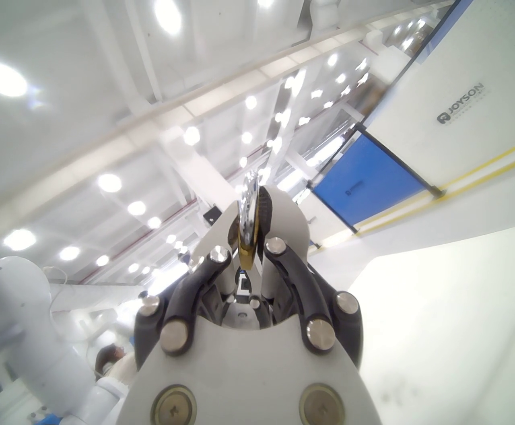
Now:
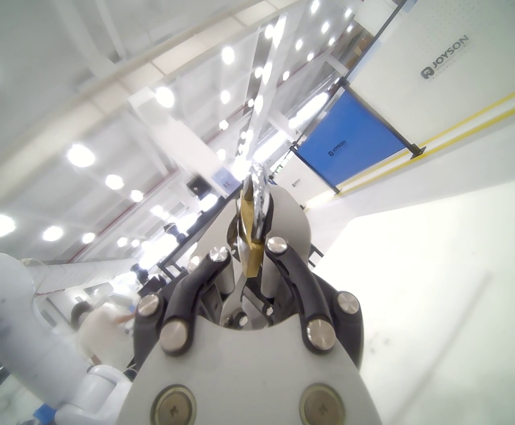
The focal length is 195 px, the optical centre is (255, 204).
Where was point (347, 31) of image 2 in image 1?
[362, 82]
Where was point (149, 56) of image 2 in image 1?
[182, 100]
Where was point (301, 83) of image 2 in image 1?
[319, 128]
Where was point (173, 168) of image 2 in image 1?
[192, 199]
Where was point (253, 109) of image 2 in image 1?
[272, 149]
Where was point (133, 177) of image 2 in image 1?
[154, 205]
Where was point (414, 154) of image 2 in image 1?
[435, 196]
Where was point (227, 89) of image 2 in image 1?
[248, 131]
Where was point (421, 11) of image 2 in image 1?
[434, 61]
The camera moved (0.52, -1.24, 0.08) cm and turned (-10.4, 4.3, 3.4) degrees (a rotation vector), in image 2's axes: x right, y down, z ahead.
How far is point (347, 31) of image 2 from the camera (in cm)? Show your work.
In image 1: (362, 82)
Lens distortion: too large to triangulate
Depth: about 434.9 cm
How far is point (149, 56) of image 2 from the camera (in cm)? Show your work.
In image 1: (182, 100)
Lens distortion: too large to triangulate
Depth: about 200.4 cm
